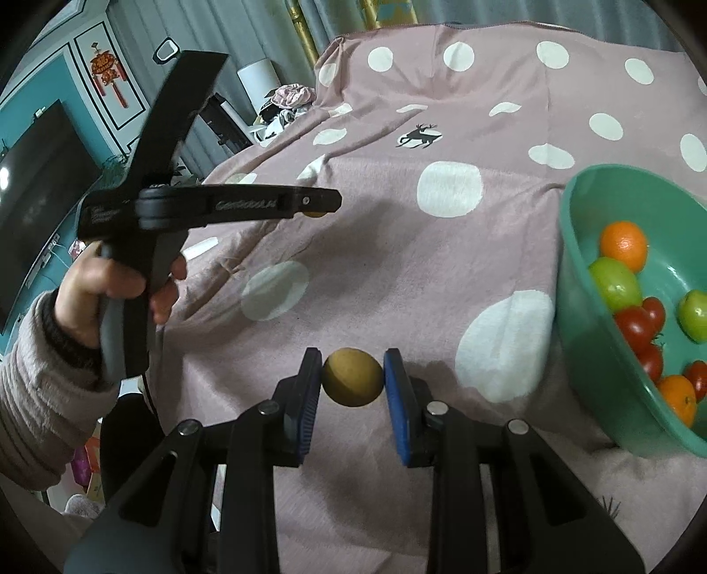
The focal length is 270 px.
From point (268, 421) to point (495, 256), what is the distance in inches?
7.28

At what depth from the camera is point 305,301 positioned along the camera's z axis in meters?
0.224

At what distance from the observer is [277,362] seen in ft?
0.625

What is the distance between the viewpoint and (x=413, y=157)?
0.318 metres

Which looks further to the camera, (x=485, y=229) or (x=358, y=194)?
(x=358, y=194)

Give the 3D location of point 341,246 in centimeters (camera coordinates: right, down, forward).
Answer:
(-1.3, -4.0, 25.4)

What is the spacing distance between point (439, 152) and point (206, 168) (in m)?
2.254

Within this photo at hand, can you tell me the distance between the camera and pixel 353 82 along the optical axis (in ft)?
1.751

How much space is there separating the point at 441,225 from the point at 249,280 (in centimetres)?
19.4

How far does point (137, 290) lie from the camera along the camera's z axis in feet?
0.396

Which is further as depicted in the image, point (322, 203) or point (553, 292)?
point (322, 203)

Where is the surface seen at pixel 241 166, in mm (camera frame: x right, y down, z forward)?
(-231, -248, 473)

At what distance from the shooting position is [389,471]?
0.107m

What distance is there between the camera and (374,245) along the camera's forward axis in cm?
24.2

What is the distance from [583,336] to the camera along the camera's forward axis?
8.7cm

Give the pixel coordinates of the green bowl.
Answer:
(587,353)

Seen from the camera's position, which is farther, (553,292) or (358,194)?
(358,194)

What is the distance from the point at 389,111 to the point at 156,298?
1.813ft
